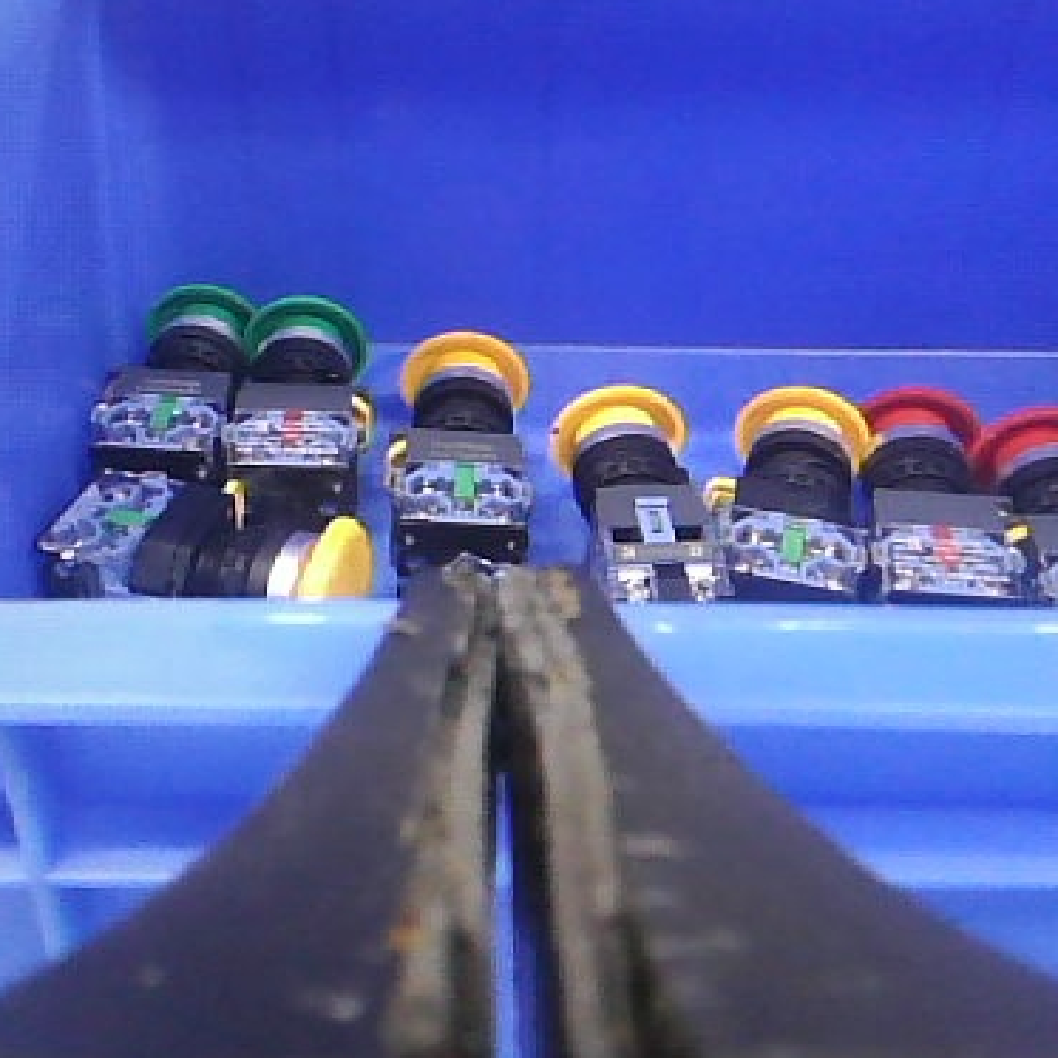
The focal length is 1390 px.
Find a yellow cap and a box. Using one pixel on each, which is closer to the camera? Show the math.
Yellow cap: at (608, 407), depth ~ 38.7 cm
Box: at (707, 131), depth ~ 42.7 cm
Compare the depths: 38.7 < 42.7
Closer to the camera: yellow cap
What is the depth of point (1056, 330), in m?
0.467
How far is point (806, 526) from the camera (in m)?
0.356
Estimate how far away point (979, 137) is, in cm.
42.9
